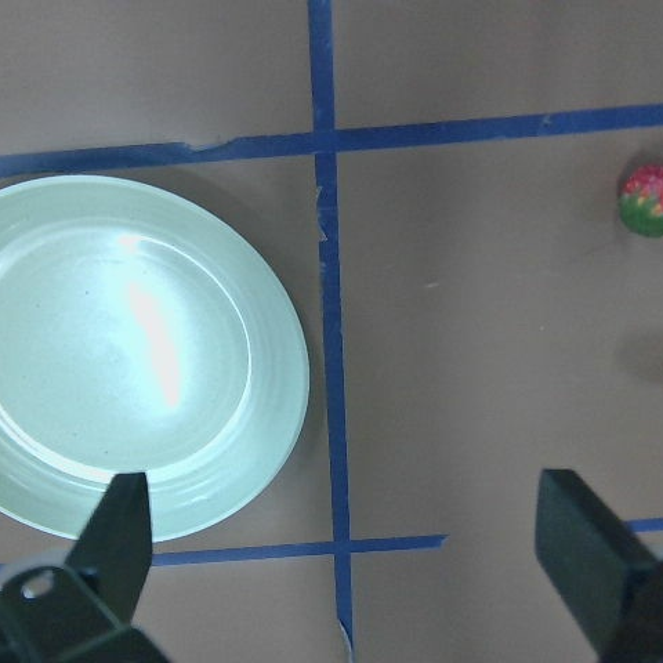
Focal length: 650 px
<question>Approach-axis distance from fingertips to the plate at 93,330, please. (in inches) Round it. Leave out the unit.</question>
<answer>6</answer>
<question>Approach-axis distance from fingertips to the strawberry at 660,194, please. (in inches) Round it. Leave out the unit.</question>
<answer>5</answer>
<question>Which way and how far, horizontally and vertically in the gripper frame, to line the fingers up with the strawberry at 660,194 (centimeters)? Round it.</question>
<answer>right by 14 and up by 7</answer>
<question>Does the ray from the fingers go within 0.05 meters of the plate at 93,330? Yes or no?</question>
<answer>no</answer>
